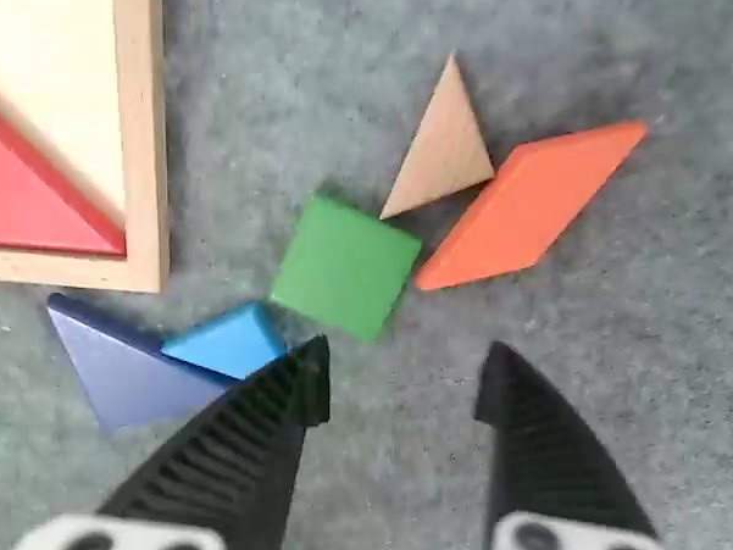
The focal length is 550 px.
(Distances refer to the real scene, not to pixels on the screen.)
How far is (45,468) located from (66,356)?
4.7cm

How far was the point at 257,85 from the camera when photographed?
15.3cm

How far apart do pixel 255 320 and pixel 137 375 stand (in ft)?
0.142

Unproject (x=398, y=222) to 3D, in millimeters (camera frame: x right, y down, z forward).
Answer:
(10, -16, 167)

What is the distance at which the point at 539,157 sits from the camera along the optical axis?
15.0 centimetres

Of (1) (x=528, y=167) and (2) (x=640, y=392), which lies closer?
(1) (x=528, y=167)

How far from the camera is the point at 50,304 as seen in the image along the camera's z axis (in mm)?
167

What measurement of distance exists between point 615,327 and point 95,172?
164 millimetres

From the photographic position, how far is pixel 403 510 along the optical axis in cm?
20.3

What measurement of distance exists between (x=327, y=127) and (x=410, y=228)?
0.127 feet

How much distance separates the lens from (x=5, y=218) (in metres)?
0.155

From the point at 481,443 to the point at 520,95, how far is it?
11.4 cm

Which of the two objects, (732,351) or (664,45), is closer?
(664,45)

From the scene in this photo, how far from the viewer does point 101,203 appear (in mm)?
161

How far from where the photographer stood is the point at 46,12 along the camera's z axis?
0.467ft

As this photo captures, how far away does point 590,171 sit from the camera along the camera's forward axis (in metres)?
0.153

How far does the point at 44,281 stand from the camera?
6.42 inches

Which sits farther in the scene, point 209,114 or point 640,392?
point 640,392

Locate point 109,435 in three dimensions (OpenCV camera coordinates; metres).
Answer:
(-0.089, 0.055, 0.192)

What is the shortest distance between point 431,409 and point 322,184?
3.30 inches

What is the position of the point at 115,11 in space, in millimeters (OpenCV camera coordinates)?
(-64, -67, 138)
